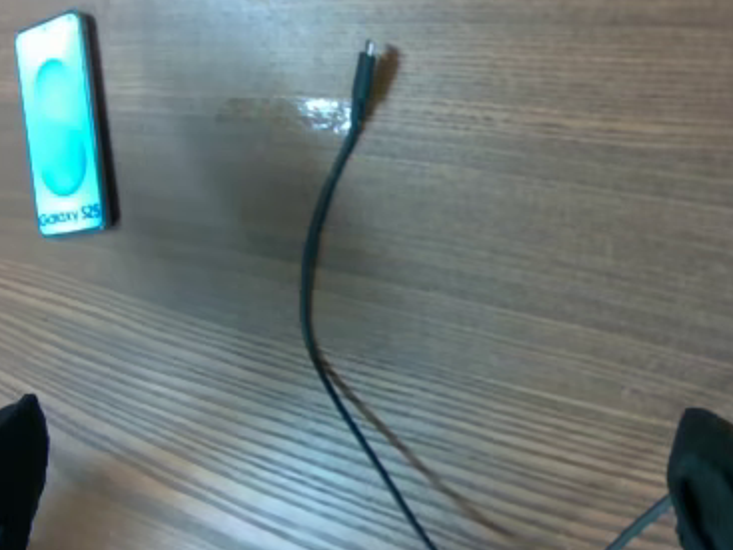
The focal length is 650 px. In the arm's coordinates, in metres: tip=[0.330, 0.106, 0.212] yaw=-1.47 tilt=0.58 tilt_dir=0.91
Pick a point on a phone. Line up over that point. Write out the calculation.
Phone: at (52, 45)
Spot straight below the gripper: (569, 261)
Error right in the picture ≈ -0.334 m
Error up in the picture ≈ 0.124 m
Picture right, in the arm's axes = (cos(yaw), sin(yaw)) = (cos(-1.47), sin(-1.47)) = (0.101, -0.995)
Picture up, in the arm's axes = (-sin(yaw), cos(yaw)) = (0.995, 0.101)
Move = error right × picture right + error up × picture up = -0.334 × (0.101, -0.995) + 0.124 × (0.995, 0.101) = (0.090, 0.345) m
Goal = tip + move = (0.330, 0.106) + (0.090, 0.345) = (0.420, 0.451) m
Length of the move = √(0.090² + 0.345²) = 0.357 m
Lined up to begin with (within 0.02 m)? 0.357 ≥ 0.02, so no
